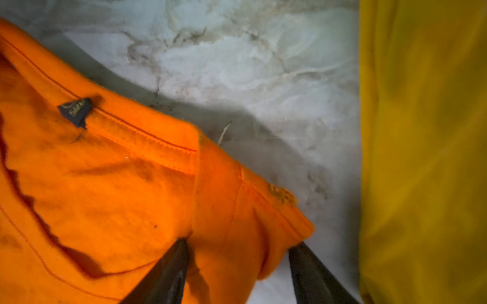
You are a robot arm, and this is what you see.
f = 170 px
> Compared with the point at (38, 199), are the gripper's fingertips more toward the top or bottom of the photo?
Bottom
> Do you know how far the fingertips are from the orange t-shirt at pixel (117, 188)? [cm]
Around 7.3 centimetres
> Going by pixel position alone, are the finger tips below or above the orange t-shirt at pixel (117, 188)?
Below
